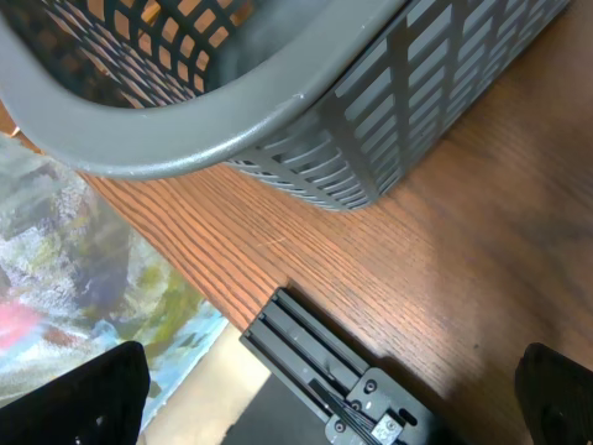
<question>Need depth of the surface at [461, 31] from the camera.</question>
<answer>0.176 m</answer>
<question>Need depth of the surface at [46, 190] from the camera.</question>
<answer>0.517 m</answer>
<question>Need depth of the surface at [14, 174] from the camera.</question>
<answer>0.539 m</answer>
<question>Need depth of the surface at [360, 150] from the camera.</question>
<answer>0.203 m</answer>
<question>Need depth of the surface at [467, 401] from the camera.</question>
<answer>0.309 m</answer>
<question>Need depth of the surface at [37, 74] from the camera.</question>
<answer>0.148 m</answer>
